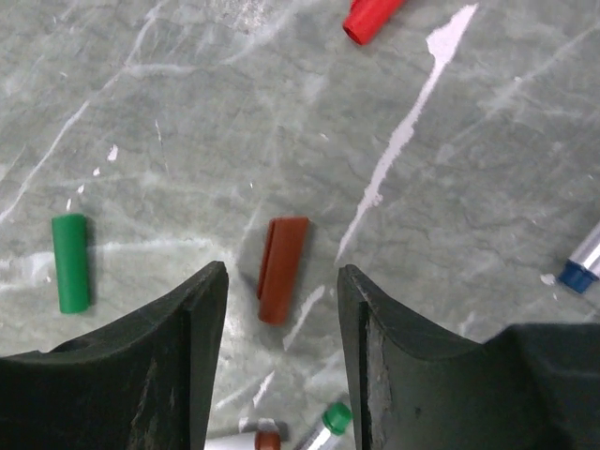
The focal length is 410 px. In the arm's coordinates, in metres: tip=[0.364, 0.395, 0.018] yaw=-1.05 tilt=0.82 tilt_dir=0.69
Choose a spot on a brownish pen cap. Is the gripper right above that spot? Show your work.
Brownish pen cap: at (282, 269)
Spot straight below the gripper: (284, 272)
Gap right in the picture ≈ -0.001 m
Gap up in the picture ≈ 0.000 m
Picture right, in the arm's axes = (cos(yaw), sin(yaw)) = (cos(-1.05), sin(-1.05)) = (0.498, -0.867)
Picture up, in the arm's axes = (-sin(yaw), cos(yaw)) = (0.867, 0.498)
Move = gap right × picture right + gap up × picture up = -0.001 × (0.498, -0.867) + 0.000 × (0.867, 0.498) = (0.000, 0.001) m
New position = tip + move = (0.364, 0.395) + (0.000, 0.001) = (0.364, 0.396) m
Distance to move = √(0.000² + 0.001²) = 0.001 m
Lined up (within 0.02 m)? 0.001 < 0.02, so yes
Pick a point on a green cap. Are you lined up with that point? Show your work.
Green cap: at (70, 262)
Spot straight below the gripper: (284, 272)
Gap right in the picture ≈ -0.089 m
Gap up in the picture ≈ 0.002 m
Picture right, in the arm's axes = (cos(yaw), sin(yaw)) = (cos(-1.05), sin(-1.05)) = (0.498, -0.867)
Picture up, in the arm's axes = (-sin(yaw), cos(yaw)) = (0.867, 0.498)
Move = gap right × picture right + gap up × picture up = -0.089 × (0.498, -0.867) + 0.002 × (0.867, 0.498) = (-0.043, 0.078) m
New position = tip + move = (0.364, 0.395) + (-0.043, 0.078) = (0.321, 0.473) m
Distance to move = √((-0.043)² + 0.078²) = 0.089 m
Lined up (within 0.02 m)? 0.089 ≥ 0.02, so no
